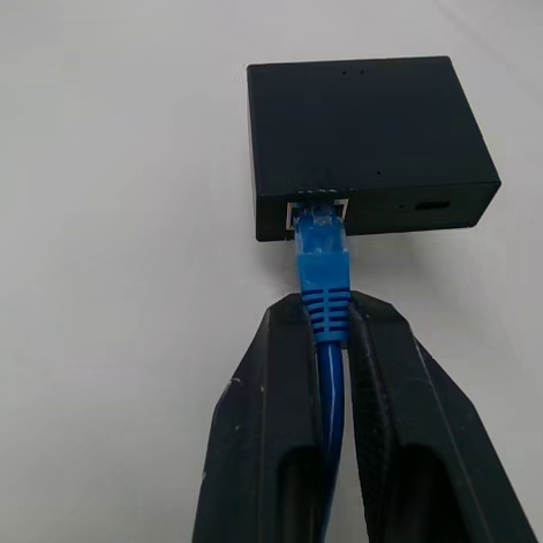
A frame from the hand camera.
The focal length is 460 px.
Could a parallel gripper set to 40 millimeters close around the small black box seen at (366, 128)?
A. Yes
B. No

B

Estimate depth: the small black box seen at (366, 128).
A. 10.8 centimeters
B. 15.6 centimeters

A

